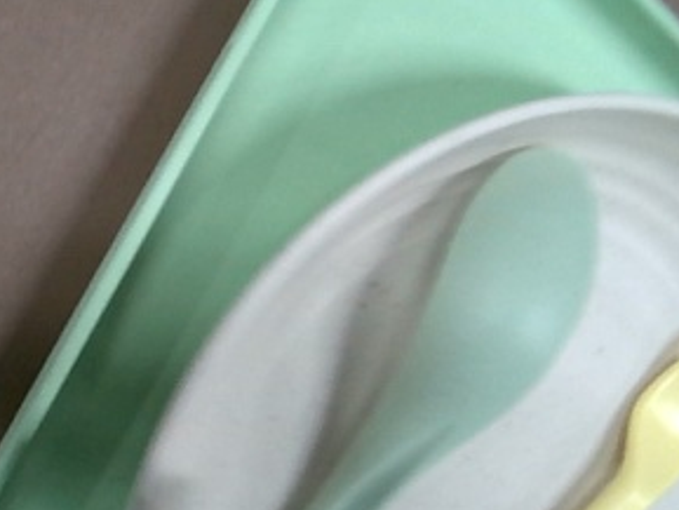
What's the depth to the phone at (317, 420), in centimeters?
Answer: I can't tell, because I don't see any phone.
For this image, determine the depth of the spot at pixel (27, 269). (Unit: centimeters)
Answer: 15.8 cm
How far into the scene is the spot at pixel (64, 229), counting from the camera, in centimeters?
Answer: 16.0 cm
Where in the image can you see the spoon?
Answer: (496, 278)
Point to a plate.
Answer: (541, 417)
